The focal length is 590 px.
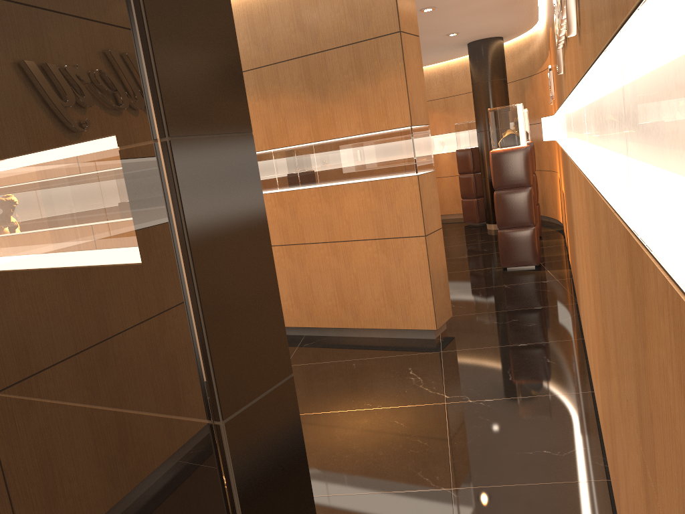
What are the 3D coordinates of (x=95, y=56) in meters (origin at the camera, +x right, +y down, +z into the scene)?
(-0.62, -0.50, 1.49)

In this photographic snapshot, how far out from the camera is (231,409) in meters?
1.89

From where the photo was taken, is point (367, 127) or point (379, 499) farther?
point (367, 127)

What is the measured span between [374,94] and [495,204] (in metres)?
2.96

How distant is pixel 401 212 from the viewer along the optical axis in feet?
16.6

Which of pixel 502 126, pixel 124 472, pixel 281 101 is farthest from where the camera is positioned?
pixel 502 126

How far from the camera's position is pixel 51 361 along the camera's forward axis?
50.6 inches

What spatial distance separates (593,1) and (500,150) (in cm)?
575

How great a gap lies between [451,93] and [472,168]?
2.06 meters

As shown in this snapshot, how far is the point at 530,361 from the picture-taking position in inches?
174

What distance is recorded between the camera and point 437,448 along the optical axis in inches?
132

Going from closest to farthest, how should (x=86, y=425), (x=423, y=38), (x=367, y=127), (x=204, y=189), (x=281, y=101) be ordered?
(x=86, y=425)
(x=204, y=189)
(x=367, y=127)
(x=281, y=101)
(x=423, y=38)

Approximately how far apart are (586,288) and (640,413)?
7.30 feet

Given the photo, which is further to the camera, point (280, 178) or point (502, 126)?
point (502, 126)

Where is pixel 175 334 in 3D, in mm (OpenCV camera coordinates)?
(-480, 222, 1706)

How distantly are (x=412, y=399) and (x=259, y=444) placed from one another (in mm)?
2227

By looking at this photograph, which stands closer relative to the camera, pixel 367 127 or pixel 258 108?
pixel 367 127

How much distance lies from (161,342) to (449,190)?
38.9ft

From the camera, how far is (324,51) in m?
5.11

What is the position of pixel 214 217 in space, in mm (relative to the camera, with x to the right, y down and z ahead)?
(-400, -122, 1853)

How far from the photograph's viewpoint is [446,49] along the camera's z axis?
10687 millimetres

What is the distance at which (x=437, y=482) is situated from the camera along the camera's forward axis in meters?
3.02

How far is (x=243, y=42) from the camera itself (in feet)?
18.0
